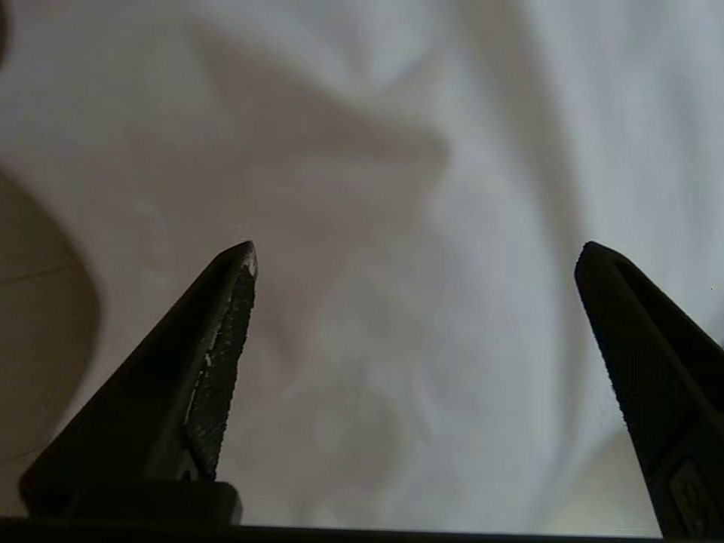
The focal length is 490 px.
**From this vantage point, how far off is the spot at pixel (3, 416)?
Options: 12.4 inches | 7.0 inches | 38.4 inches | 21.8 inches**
21.8 inches

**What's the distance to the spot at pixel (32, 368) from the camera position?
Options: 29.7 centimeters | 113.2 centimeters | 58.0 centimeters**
58.0 centimeters

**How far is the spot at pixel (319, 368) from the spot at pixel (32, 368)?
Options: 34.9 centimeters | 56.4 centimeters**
56.4 centimeters

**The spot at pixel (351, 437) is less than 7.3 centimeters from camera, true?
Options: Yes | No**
No

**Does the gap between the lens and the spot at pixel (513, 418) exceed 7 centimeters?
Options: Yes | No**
Yes

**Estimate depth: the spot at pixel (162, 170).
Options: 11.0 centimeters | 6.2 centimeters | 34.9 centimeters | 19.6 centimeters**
19.6 centimeters

